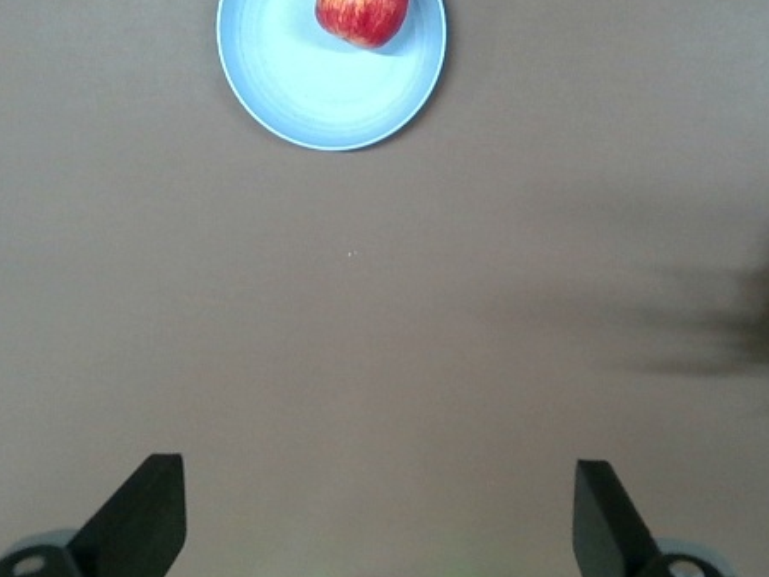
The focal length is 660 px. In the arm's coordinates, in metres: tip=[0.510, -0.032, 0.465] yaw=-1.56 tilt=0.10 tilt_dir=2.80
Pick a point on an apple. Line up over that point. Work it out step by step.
Apple: pixel (361, 2)
Where the gripper would land: (428, 225)
Gap right in the image ≈ -0.048 m
Gap up in the image ≈ 0.189 m
Image right, in the arm's axes = (cos(yaw), sin(yaw)) = (cos(-1.56), sin(-1.56)) = (0.011, -1.000)
Image up, in the arm's axes = (-sin(yaw), cos(yaw)) = (1.000, 0.011)
Move = gap right × image right + gap up × image up = -0.048 × (0.011, -1.000) + 0.189 × (1.000, 0.011) = (0.188, 0.050) m
New position = tip + move = (0.510, -0.032) + (0.188, 0.050) = (0.698, 0.018) m
Distance to move = √(0.188² + 0.050²) = 0.195 m
Lined up before the move (within 0.02 m)? 0.195 ≥ 0.02, so no
